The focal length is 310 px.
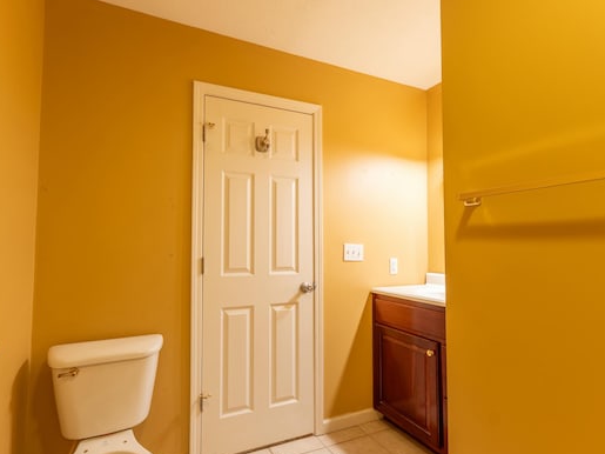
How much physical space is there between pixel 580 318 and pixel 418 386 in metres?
1.20

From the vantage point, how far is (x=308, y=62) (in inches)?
81.6

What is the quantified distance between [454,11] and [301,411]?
2089 mm

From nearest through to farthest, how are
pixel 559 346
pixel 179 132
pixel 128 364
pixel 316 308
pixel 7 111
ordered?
pixel 559 346
pixel 7 111
pixel 128 364
pixel 179 132
pixel 316 308

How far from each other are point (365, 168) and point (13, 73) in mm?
1912

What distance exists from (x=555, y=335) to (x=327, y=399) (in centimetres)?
148

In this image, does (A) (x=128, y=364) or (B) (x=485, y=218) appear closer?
(B) (x=485, y=218)

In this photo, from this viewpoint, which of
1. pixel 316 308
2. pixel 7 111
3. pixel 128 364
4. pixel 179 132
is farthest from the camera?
pixel 316 308

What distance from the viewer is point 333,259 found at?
6.85ft

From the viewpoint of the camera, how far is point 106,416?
1236 millimetres

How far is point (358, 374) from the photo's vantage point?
2145 mm

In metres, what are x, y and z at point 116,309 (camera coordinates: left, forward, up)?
(0.92, 1.47, -0.41)

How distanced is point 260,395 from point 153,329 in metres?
0.73

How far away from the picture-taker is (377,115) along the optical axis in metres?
2.33

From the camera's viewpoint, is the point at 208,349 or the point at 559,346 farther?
the point at 208,349

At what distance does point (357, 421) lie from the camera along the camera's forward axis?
210cm

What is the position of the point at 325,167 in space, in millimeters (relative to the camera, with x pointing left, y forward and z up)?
(-142, 2086, 386)

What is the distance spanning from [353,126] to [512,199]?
1400 mm

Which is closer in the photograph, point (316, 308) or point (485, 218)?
point (485, 218)

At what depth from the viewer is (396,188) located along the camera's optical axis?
238 centimetres

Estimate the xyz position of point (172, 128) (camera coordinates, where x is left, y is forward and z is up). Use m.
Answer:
(0.71, 1.65, 0.53)

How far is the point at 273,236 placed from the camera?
74.0 inches

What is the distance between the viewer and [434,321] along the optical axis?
5.74ft
